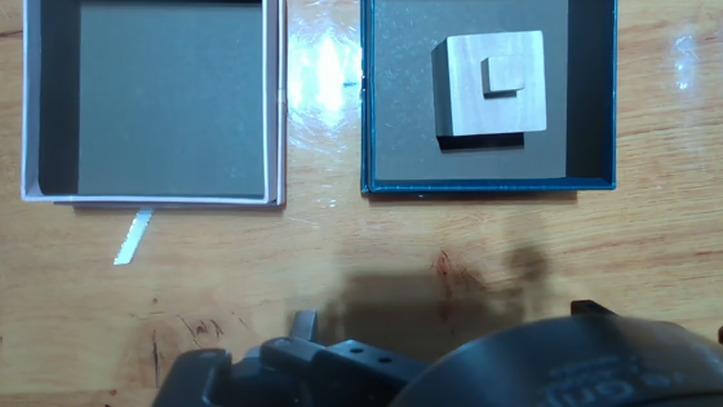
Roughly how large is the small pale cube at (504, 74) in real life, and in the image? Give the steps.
Physical size ≈ 2.3 cm
Edges: (482, 77), (523, 73)
Size in pixels = √((523 - 482)² + (77 - 73)²) = 41 px
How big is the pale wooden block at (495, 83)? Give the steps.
Physical size ≈ 7.0 cm
Edges: (434, 86), (543, 81)
Size in pixels = √((543 - 434)² + (86 - 81)²) = 109 px
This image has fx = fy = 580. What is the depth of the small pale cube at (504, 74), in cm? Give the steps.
Distance = focal length · physical size / size in pixels = 580 · 2.3 / 41 = 32.5 cm
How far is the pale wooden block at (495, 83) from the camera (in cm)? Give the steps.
Distance = focal length · physical size / size in pixels = 580 · 7.0 / 109 = 37.2 cm
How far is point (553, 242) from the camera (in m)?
0.43
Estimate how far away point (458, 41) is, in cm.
35.5
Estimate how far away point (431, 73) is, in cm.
41.8
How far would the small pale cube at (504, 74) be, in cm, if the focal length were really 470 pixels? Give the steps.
Distance = focal length · physical size / size in pixels = 470 · 2.3 / 41 = 26.4 cm
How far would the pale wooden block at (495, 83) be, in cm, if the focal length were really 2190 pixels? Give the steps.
Distance = focal length · physical size / size in pixels = 2190 · 7.0 / 109 = 140.6 cm
